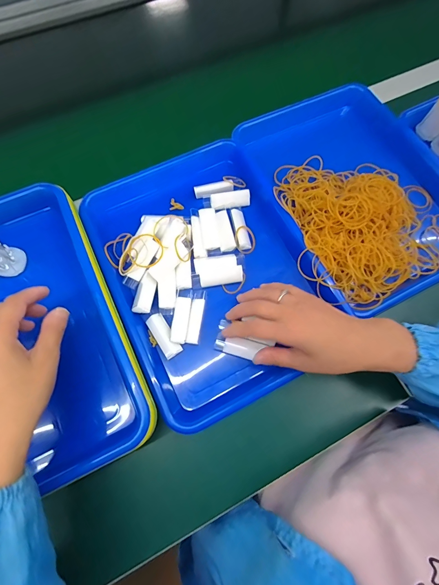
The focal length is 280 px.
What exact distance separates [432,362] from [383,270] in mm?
137

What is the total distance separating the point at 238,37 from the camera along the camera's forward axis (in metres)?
1.790

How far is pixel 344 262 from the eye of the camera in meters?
0.364

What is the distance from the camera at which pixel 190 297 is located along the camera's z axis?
356 mm

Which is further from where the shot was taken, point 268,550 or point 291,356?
point 291,356

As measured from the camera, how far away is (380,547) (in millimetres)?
198

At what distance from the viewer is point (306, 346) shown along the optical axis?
0.284 meters

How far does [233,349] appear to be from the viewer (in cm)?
34.3

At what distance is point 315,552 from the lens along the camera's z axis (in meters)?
0.206

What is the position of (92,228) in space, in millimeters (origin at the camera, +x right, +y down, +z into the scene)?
(-166, -84, 372)

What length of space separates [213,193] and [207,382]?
0.250 meters

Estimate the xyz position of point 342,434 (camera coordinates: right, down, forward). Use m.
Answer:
(0.156, 0.181, 0.363)

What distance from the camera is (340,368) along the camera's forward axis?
0.280m

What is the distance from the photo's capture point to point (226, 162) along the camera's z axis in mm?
422

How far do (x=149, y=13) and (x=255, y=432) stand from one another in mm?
2755

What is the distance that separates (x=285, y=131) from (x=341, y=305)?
0.410m

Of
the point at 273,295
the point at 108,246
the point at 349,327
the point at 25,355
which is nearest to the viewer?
the point at 25,355

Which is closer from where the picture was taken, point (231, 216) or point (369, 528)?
point (369, 528)

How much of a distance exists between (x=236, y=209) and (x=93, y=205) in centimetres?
19.4

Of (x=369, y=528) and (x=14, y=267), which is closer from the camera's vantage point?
(x=369, y=528)

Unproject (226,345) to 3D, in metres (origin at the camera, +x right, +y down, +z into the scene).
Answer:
(0.009, 0.064, 0.343)

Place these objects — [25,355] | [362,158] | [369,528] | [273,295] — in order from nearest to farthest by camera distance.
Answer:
[369,528] < [25,355] < [273,295] < [362,158]

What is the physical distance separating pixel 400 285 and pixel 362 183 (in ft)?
0.483
